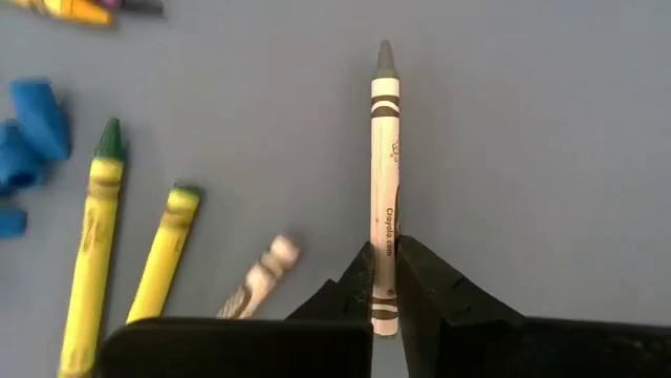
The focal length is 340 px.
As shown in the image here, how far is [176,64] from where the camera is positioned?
11.1 centimetres

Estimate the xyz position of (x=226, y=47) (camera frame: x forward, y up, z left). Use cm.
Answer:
(11.1, 4.8, 3.7)

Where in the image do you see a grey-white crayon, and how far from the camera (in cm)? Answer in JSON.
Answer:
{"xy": [385, 158], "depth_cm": 10.0}

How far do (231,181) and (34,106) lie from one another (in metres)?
0.062

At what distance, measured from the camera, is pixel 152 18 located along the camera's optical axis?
0.366ft

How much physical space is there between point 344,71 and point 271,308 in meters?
0.080

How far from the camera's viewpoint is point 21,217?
10.8cm

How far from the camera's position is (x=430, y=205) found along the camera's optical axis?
11.0cm

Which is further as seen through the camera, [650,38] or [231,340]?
[650,38]

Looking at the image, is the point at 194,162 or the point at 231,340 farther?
the point at 194,162

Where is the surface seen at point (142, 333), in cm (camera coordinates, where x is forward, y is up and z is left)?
(3.5, -1.5, 2.1)

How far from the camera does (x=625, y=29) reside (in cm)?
11.1

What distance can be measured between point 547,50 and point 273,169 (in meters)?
0.098

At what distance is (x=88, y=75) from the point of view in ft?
0.366

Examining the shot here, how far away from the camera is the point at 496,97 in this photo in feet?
0.363

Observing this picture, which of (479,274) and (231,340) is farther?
(479,274)

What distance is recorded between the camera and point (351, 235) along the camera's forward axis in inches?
4.32

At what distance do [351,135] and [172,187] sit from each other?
61mm
